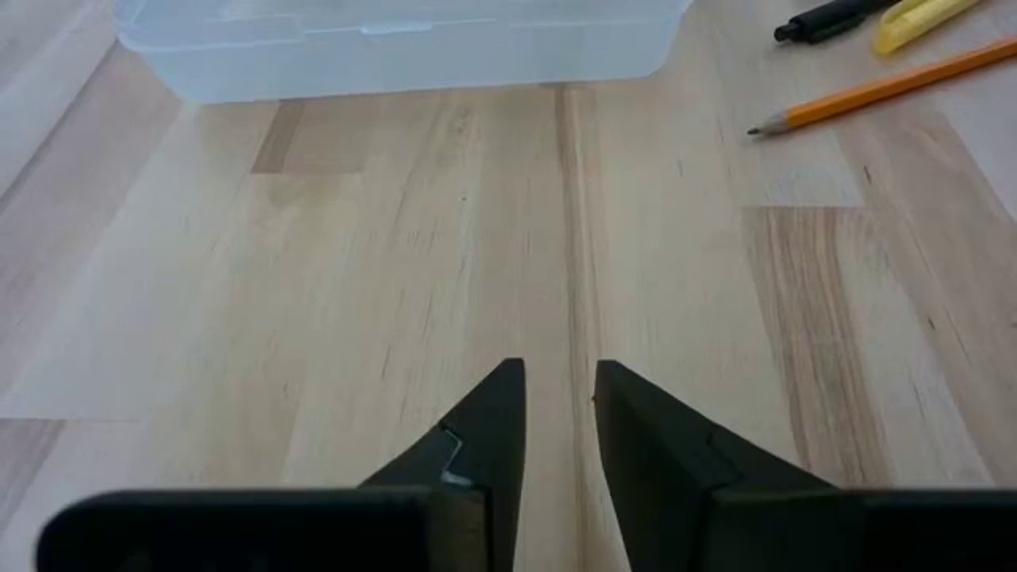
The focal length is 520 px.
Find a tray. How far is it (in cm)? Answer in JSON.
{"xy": [399, 40], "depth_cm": 20.8}
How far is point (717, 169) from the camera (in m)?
0.187
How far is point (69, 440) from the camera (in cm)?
14.3
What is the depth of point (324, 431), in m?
0.142
